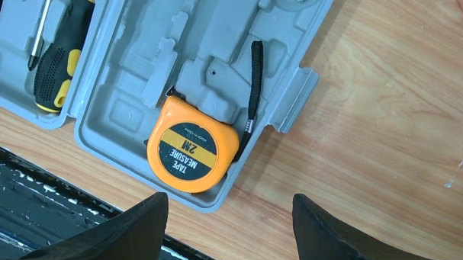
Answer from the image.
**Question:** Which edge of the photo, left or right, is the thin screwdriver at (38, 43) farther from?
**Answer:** Right.

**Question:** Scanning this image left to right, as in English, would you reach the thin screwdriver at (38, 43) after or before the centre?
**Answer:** Before.

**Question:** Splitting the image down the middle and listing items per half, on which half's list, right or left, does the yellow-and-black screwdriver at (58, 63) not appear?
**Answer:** Right.

